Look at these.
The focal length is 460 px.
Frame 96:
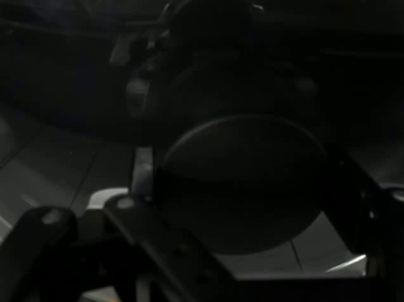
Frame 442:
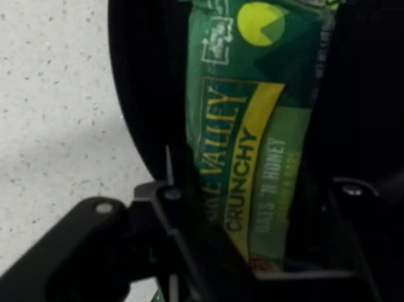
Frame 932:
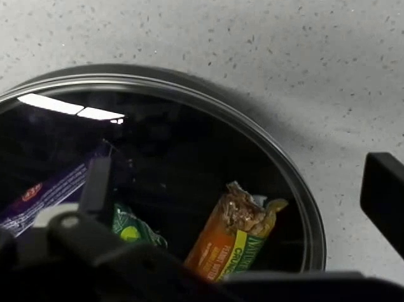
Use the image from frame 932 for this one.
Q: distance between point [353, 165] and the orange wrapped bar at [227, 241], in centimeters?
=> 11.0
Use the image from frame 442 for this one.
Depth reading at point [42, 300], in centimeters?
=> 8.7
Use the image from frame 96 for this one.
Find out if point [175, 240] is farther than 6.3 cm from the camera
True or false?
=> True
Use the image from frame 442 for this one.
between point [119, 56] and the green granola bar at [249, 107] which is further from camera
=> point [119, 56]
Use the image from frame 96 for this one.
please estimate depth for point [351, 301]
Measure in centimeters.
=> 9.2
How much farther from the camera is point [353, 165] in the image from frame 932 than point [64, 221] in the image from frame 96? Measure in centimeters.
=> 24.8
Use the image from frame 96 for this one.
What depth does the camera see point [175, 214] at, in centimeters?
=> 15.5
